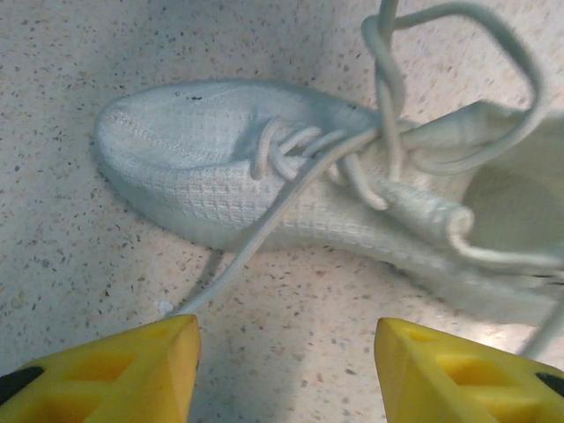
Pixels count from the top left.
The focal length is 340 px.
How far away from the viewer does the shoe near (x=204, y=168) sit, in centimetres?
About 14.6 cm.

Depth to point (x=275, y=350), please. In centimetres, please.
About 16.2 cm from the camera.

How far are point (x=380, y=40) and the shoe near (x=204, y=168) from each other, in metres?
About 0.083 m apart.

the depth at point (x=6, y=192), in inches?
It's about 7.7 in away.

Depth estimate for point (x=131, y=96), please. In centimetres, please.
Around 17.6 cm.

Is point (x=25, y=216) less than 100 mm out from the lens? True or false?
False

